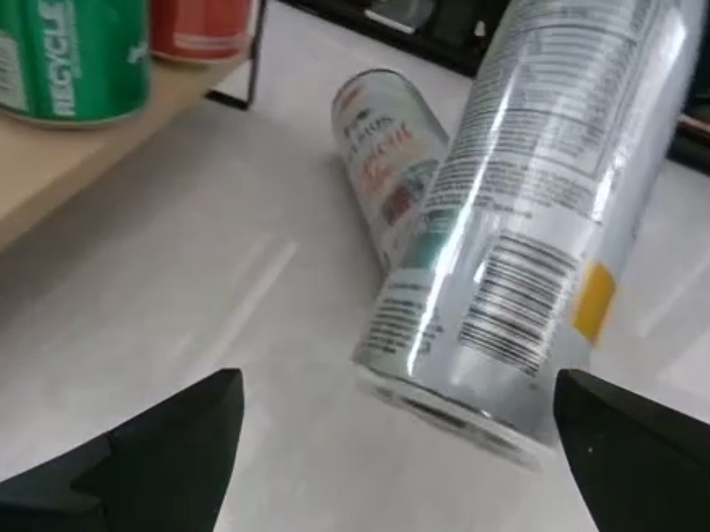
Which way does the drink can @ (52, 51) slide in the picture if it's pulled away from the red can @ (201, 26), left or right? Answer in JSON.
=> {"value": "left"}
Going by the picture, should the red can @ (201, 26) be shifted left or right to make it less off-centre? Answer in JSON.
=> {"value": "right"}
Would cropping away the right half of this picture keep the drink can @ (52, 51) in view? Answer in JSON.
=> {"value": "yes"}
